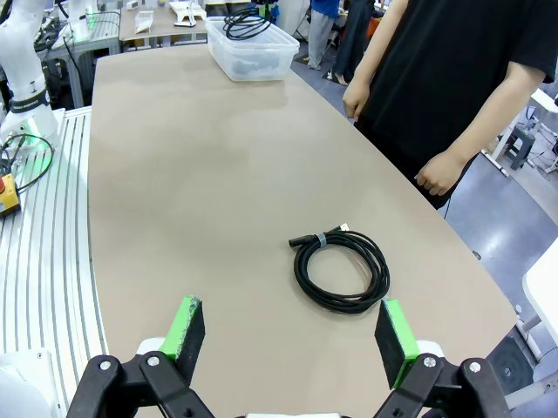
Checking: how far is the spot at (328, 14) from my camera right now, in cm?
approximately 270.1 cm

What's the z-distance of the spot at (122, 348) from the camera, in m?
approximately 0.311 m

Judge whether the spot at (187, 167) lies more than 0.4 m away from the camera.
yes

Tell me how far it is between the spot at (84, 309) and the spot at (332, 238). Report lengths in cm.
approximately 44.5 cm

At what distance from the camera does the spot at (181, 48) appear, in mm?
approximately 955 mm

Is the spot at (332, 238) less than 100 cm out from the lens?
yes

